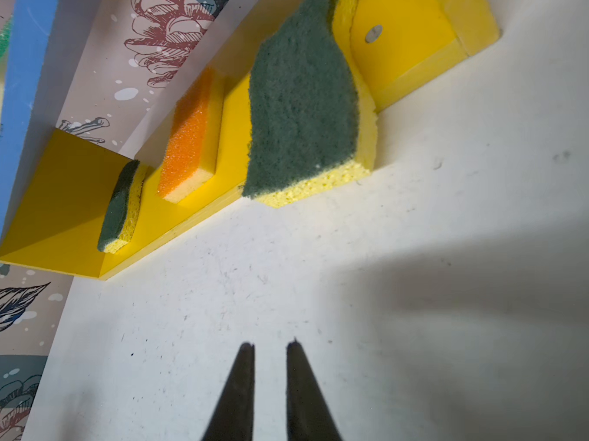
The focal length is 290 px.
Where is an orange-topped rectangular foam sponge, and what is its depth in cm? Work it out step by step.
Position in the image: (188, 167)
Opposite edges: (181, 199), (211, 68)
Span in pixels = √((211 − 181)² + (199 − 68)²) = 134 px
Real span ≈ 12.0 cm
Distance = focal length × real span ÷ span in pixels = 290 × 12.0 ÷ 134 = 26.0 cm
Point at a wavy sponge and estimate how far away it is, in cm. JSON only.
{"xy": [312, 105], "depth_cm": 13.8}
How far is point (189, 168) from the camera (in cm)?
24.4
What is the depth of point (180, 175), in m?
0.248
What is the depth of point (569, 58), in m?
0.094
